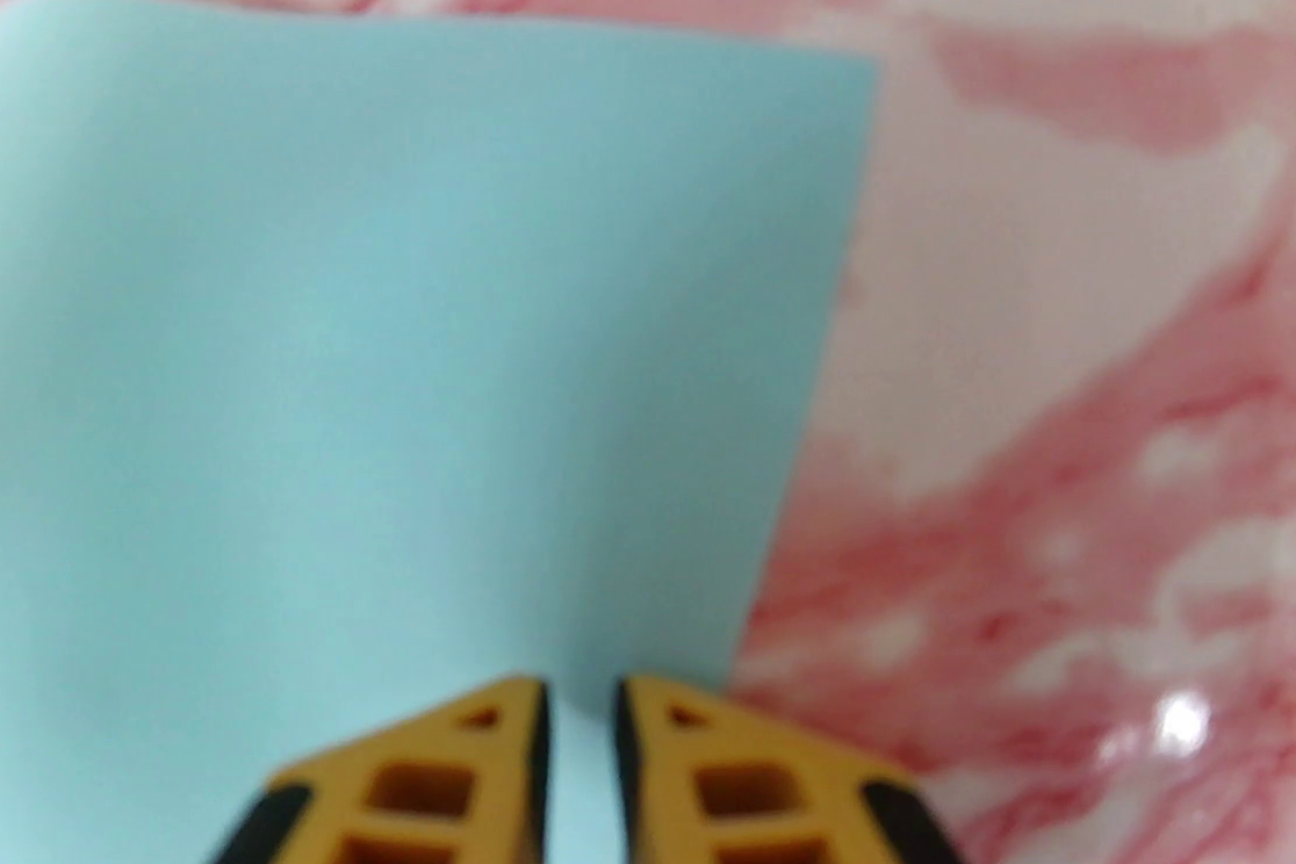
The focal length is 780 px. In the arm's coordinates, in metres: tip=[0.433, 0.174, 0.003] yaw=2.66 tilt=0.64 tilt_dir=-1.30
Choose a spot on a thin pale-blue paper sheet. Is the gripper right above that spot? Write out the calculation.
Thin pale-blue paper sheet: at (340, 373)
Going straight down, the gripper lands at: (619, 717)
Gap right in the picture ≈ -0.040 m
Gap up in the picture ≈ 0.044 m
Picture right, in the arm's axes = (cos(yaw), sin(yaw)) = (cos(2.66), sin(2.66)) = (-0.886, 0.463)
Picture up, in the arm's axes = (-sin(yaw), cos(yaw)) = (-0.463, -0.886)
Move = gap right · picture right + gap up · picture up = -0.040 · (-0.886, 0.463) + 0.044 · (-0.463, -0.886) = (0.015, -0.058) m
New position = tip + move = (0.433, 0.174) + (0.015, -0.058) = (0.448, 0.116) m
Distance to move = √(0.015² + (-0.058)²) = 0.060 m
Lined up (within 0.02 m)? 0.060 ≥ 0.02, so no
